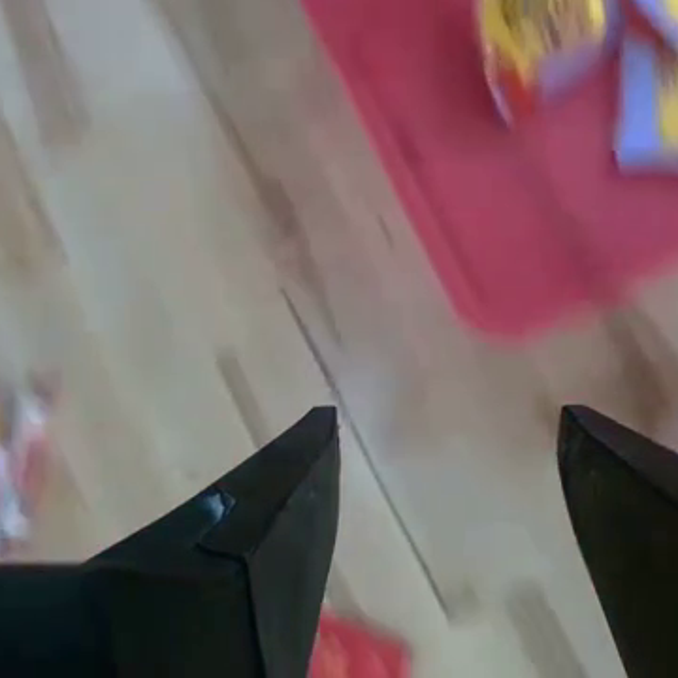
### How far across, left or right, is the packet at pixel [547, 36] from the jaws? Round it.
right 0.05 metres

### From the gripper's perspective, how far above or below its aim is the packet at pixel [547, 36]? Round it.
up 0.08 metres

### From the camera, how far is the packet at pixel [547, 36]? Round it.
0.25 metres

